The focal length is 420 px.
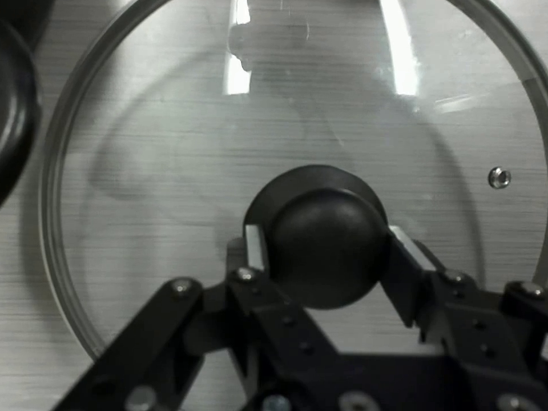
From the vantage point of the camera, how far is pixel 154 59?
0.221 metres

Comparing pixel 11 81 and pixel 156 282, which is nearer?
pixel 11 81

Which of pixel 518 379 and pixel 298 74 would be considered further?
pixel 298 74

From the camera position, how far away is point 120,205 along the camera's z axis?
0.219 m

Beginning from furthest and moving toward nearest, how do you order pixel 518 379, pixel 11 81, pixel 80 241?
1. pixel 80 241
2. pixel 11 81
3. pixel 518 379

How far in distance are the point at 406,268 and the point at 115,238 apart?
0.149 meters

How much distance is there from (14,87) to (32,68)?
0.034ft

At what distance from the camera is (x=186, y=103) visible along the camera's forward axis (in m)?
0.222

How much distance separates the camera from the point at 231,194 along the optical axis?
22.4 cm

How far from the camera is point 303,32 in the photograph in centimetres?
22.8

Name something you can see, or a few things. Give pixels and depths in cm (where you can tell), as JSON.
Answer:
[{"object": "black knob", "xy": [323, 211], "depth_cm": 15.1}, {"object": "glass lid", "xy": [174, 143]}]

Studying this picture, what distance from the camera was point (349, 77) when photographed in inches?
9.06

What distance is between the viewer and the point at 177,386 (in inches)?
4.10

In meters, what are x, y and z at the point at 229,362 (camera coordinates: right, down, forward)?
(-0.024, 0.084, 0.222)

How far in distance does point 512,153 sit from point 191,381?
210mm

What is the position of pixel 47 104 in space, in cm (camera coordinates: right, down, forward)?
(-12.1, -5.4, 21.6)

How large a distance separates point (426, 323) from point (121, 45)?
0.648 feet

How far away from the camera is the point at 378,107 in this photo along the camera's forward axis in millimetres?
231
